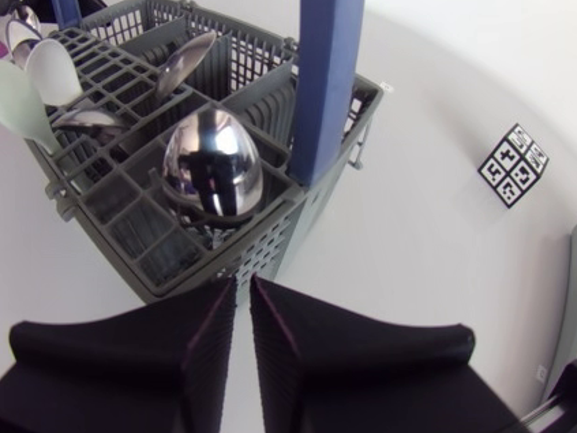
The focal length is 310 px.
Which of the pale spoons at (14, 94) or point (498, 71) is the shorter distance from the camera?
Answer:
The pale spoons at (14, 94).
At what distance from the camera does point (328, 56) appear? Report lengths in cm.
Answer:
Approx. 6.6 cm.
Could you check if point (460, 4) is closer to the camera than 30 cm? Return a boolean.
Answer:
False
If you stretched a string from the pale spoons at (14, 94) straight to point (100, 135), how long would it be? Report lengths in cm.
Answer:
Approx. 3.9 cm.
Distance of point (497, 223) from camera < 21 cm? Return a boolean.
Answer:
False
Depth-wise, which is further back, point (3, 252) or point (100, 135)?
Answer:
Point (3, 252).
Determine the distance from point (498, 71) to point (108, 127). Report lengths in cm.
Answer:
Approx. 65.9 cm.
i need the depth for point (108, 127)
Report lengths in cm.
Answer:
Approx. 10.0 cm.
